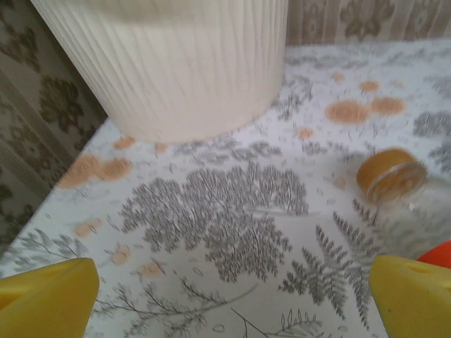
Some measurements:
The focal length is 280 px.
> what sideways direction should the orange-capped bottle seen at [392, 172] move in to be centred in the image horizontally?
Left.
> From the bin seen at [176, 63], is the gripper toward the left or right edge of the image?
Right.
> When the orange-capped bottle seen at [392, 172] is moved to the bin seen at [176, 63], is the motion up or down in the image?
Up.
